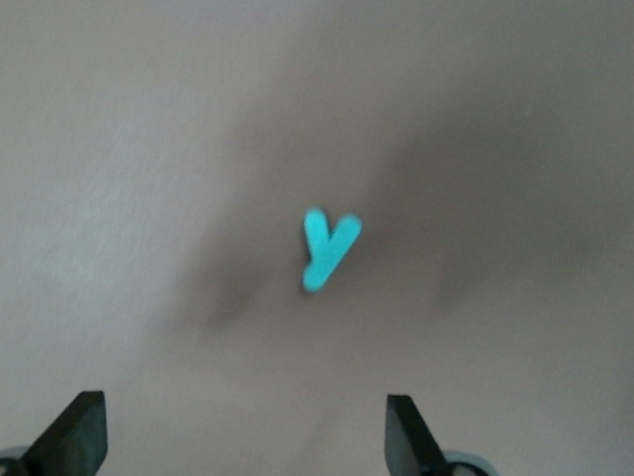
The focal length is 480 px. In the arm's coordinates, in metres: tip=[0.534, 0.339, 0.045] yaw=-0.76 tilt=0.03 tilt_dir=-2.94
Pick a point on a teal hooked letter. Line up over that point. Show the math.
Teal hooked letter: pixel (329, 248)
Where the gripper would land: (258, 346)
Gap right in the image ~ 0.031 m
Gap up in the image ~ 0.046 m
Image right, in the arm's axes = (cos(yaw), sin(yaw)) = (cos(-0.76), sin(-0.76)) = (0.725, -0.689)
Image up, in the arm's axes = (-sin(yaw), cos(yaw)) = (0.689, 0.725)
Move = gap right * image right + gap up * image up = 0.031 * (0.725, -0.689) + 0.046 * (0.689, 0.725) = (0.054, 0.012) m
New position = tip + move = (0.534, 0.339) + (0.054, 0.012) = (0.588, 0.351) m
Distance to move = sqrt(0.054**2 + 0.012**2) = 0.055 m
Lined up already (within 0.02 m)? 0.055 >= 0.02, so no
